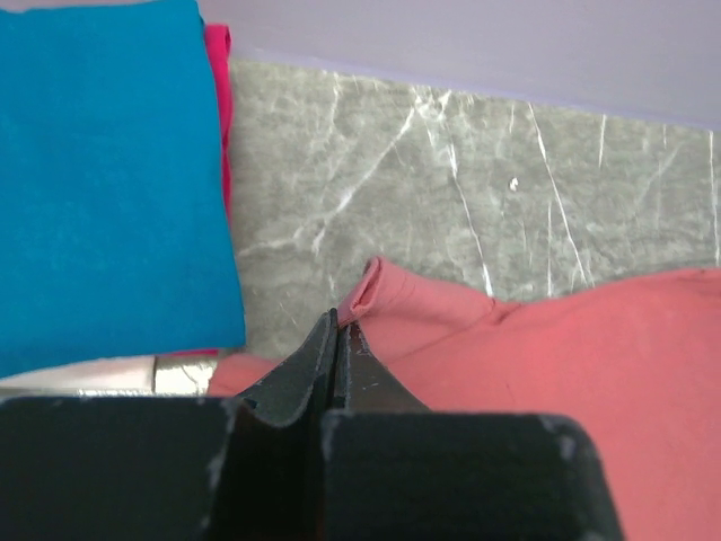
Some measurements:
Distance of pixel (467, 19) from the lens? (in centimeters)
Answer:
33.8 centimeters
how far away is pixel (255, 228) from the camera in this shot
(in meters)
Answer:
0.320 meters
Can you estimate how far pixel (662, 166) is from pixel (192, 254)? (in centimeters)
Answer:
47.7 centimeters
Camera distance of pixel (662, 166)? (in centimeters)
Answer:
45.8 centimeters
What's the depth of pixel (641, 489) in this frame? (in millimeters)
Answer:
342 millimeters
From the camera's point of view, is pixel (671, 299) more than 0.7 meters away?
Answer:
Nope
